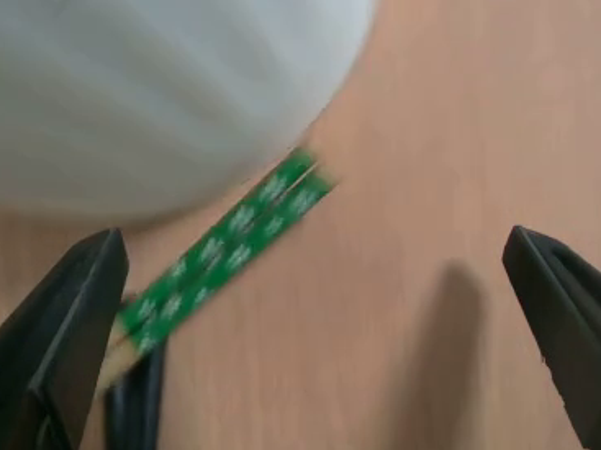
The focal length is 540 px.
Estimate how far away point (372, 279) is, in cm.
15.3
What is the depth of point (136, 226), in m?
0.16
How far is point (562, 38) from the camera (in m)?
0.14
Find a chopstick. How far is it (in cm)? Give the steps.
Position in the image: (223, 256)
Edges: (185, 252), (219, 290)
Size in the image = √((219 - 185)² + (290 - 252)²) = 51 px
True size ≈ 1.5 cm
Depth = focal length · true size / size in the image = 540 · 1.5 / 51 = 15.9 cm
